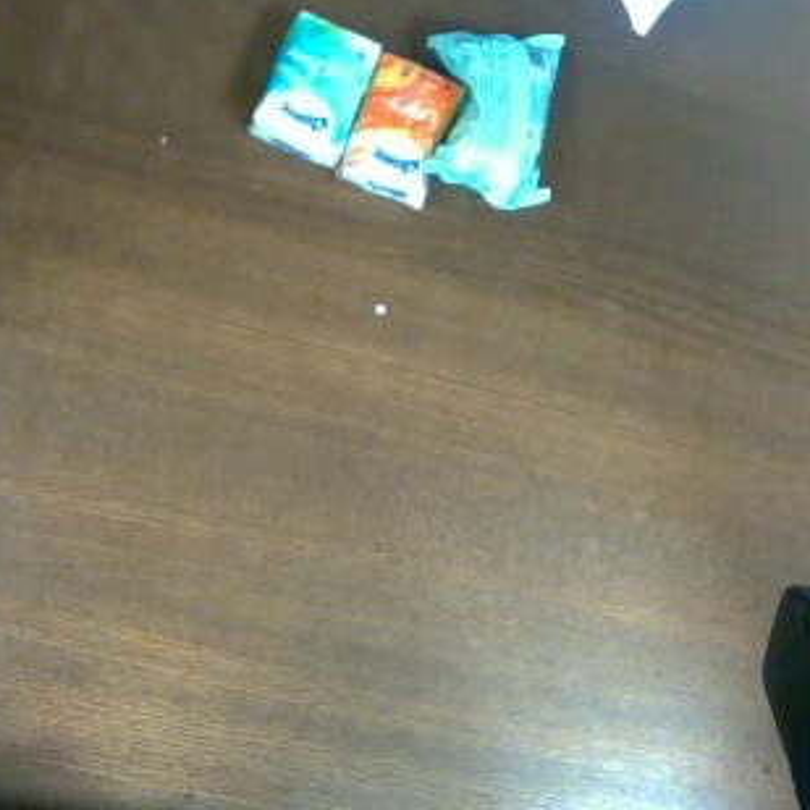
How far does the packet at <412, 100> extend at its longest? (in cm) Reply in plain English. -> I'd guess 7.4 cm.
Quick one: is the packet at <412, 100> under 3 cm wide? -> No
